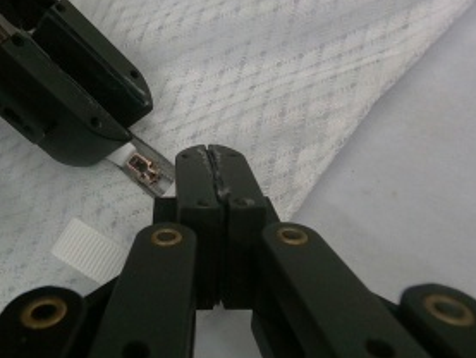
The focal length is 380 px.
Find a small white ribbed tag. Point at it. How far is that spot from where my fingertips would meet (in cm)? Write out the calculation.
Where the fingertips would meet: at (214, 188), depth ≈ 11.2 cm
Small white ribbed tag: at (83, 248), depth ≈ 10.8 cm
Ahead = object depth - fingertip depth = 10.8 - 11.2 = -0.4 cm
Right of the fingertips ≈ -3.8 cm
Down from the fingertips ≈ 1.7 cm
Distance = sqrt(ahead^2 + right^2 + down^2) = sqrt((-0.4)^2 + (-3.8)^2 + 1.7^2) = 4.2 cm
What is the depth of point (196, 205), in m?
0.073
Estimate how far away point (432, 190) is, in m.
0.106
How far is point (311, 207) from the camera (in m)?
0.110
